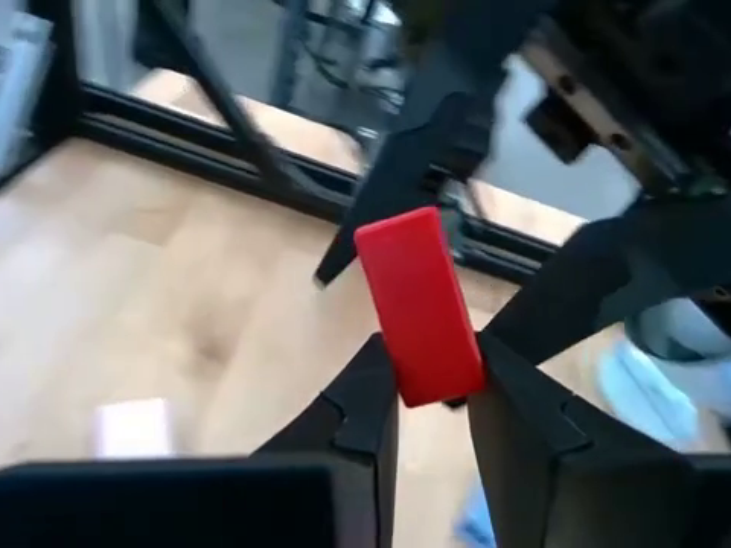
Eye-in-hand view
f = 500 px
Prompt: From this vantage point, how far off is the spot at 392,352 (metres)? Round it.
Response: Roughly 0.09 metres from the viewpoint.

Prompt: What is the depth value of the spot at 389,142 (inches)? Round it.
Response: It's roughly 4 inches from the lens.

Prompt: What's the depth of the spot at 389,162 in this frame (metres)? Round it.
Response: Close to 0.11 metres.

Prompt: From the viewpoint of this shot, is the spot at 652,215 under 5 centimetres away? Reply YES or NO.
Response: NO

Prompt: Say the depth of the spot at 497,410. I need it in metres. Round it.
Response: The camera is 0.08 metres from the spot at 497,410.

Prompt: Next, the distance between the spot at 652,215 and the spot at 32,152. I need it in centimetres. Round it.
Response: approx 53 centimetres

